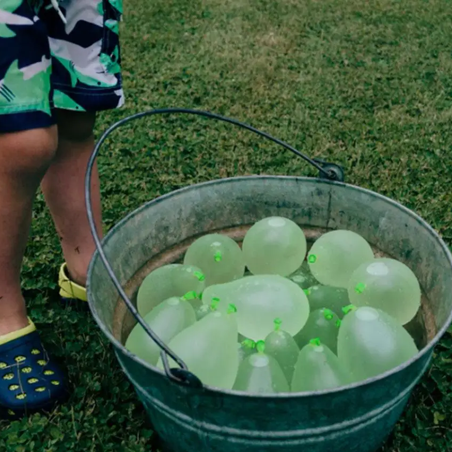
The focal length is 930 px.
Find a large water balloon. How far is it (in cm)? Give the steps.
Pixel: (262, 304)
Opposite edges: (203, 293), (309, 311)
Apparent size = √((309 − 203)² + (311 − 293)²) = 108 px
Real size ≈ 12.6 cm
Depth = focal length × real size / apparent size = 930 × 12.6 / 108 = 108.5 cm
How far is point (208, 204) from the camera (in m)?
1.25
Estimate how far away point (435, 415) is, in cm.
114.0
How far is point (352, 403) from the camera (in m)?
0.92
